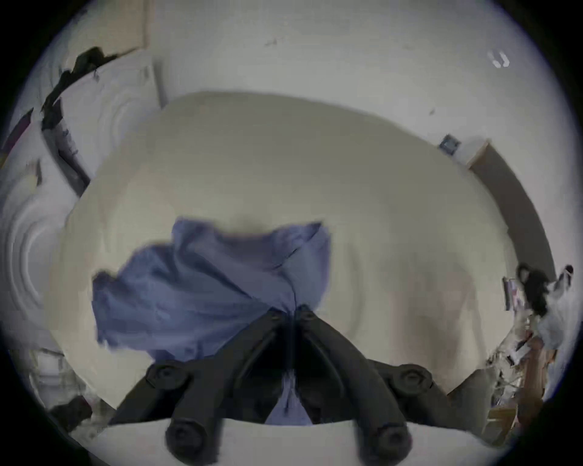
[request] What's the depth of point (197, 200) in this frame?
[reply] 293 mm
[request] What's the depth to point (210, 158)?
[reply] 360 mm
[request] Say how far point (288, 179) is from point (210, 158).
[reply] 201 mm
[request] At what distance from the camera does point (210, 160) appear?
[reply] 354 mm
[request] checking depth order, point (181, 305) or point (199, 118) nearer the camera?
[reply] point (181, 305)
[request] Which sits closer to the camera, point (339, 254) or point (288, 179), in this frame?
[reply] point (339, 254)
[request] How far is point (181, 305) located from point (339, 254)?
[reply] 254 mm
